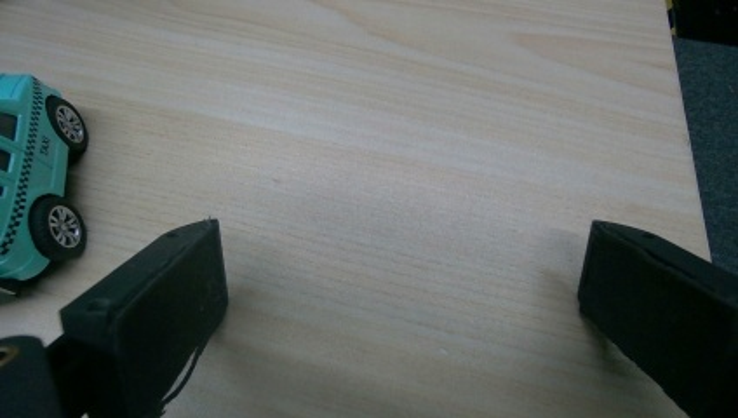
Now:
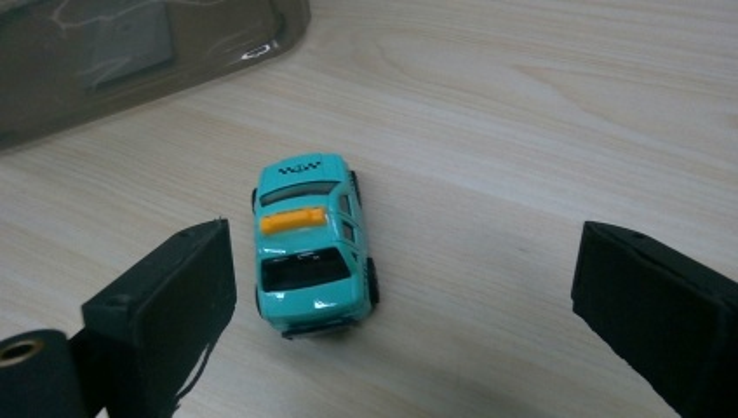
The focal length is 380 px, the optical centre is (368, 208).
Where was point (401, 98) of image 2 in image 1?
[165, 30]
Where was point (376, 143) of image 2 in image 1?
[124, 78]
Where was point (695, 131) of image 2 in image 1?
[481, 48]
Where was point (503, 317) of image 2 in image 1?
[242, 261]
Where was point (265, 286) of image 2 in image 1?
out of view
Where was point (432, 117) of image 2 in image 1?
[198, 48]
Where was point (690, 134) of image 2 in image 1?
[476, 51]
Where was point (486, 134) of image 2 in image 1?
[257, 62]
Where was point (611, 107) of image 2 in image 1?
[399, 28]
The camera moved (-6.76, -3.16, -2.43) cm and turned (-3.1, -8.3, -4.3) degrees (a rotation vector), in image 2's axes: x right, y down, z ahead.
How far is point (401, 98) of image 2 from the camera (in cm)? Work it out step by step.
Same point in image 1: (165, 30)
Lens distortion: small
Without the rotation = (165, 30) rotated by (3.1, 8.3, 4.3) degrees = (240, 4)
Disparity in x = 240 - 401 = -161 px
Pixels from centre = 240 - 368 = -128 px
Depth = (focal length * move right - pixels from centre * move ahead) / disparity = (380 * (-6.76) - (-128) * (-2.43)) / (-161) = (-2568.8 - 311.04) / (-161) = -2879.84 / (-161) = 17.9 cm
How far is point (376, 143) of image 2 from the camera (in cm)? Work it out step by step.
Same point in image 1: (124, 78)
Lens distortion: small
Without the rotation = (124, 78) rotated by (3.1, 8.3, 4.3) degrees = (202, 50)
Disparity in x = 202 - 376 = -174 px
Pixels from centre = 202 - 368 = -166 px
Depth = (focal length * move right - pixels from centre * move ahead) / disparity = (380 * (-6.76) - (-166) * (-2.43)) / (-174) = (-2568.8 - 403.38) / (-174) = -2972.18 / (-174) = 17.1 cm
